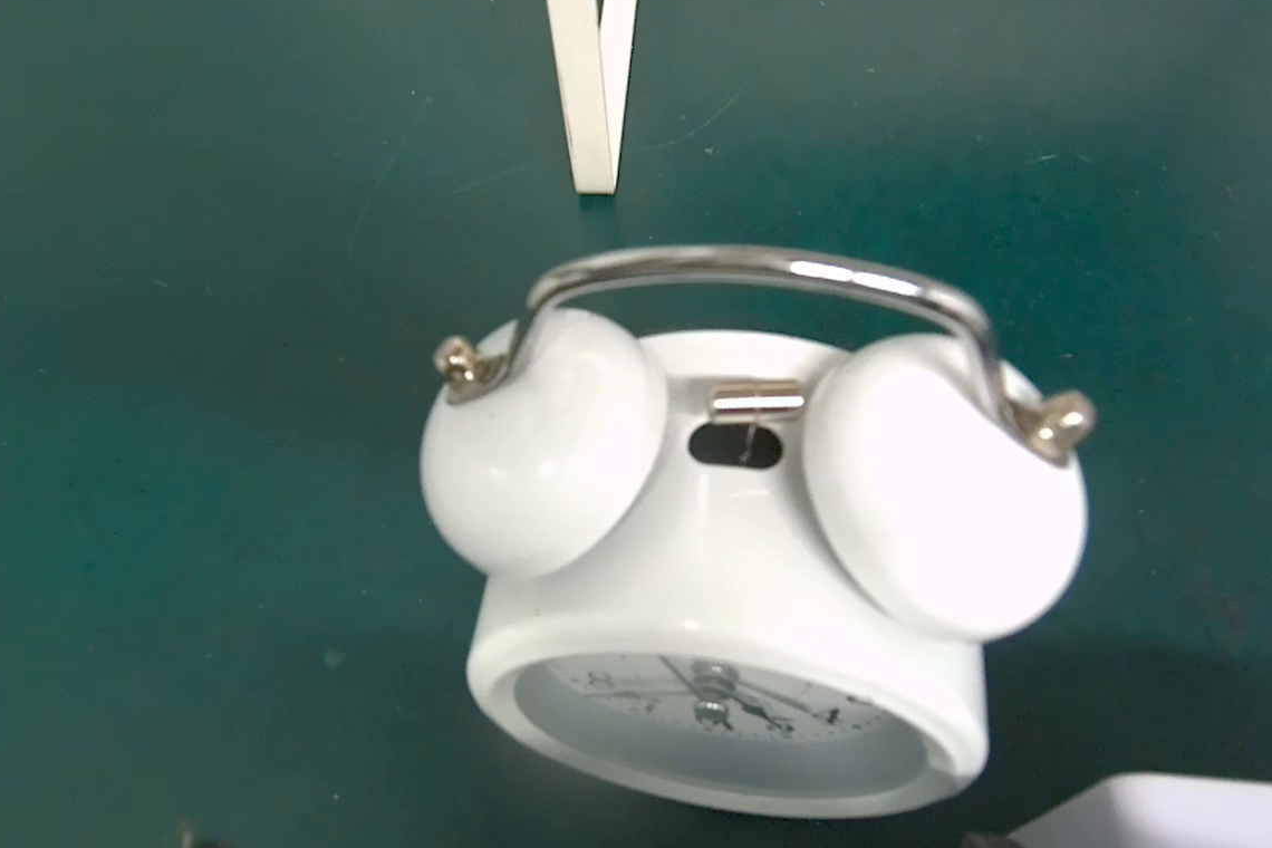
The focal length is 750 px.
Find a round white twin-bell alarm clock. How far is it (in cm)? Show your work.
Location: (757, 522)
Endpoints: (422, 477), (1070, 578)
Size in pixels = √((1070 - 422)² + (578 - 477)²) = 656 px
Real size ≈ 8.5 cm
Depth = focal length × real size / size in pixels = 750 × 8.5 / 656 = 9.7 cm
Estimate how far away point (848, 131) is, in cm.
24.6
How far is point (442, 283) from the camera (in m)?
0.239
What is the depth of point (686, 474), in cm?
10.3
